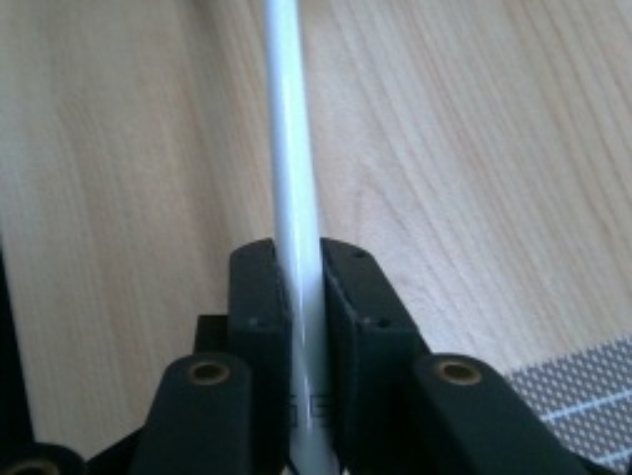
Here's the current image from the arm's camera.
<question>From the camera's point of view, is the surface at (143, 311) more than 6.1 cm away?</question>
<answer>yes</answer>
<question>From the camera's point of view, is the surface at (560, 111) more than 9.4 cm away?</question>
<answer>yes</answer>
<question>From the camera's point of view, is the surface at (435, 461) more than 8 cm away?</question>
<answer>no</answer>
